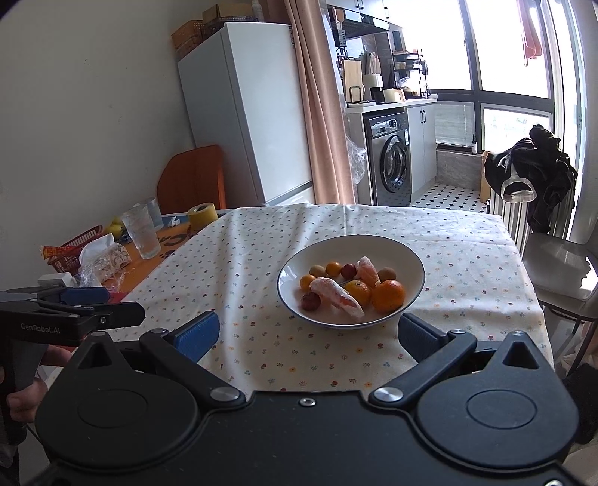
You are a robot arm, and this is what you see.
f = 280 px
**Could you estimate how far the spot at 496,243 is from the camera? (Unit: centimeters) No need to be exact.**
44 cm

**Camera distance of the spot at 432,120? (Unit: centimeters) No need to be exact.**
239 cm

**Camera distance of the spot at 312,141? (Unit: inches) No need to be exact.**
54 in

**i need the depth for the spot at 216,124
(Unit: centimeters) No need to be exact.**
123 cm

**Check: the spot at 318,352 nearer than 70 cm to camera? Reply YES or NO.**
YES

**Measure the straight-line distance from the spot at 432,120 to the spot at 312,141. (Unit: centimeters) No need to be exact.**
177 cm

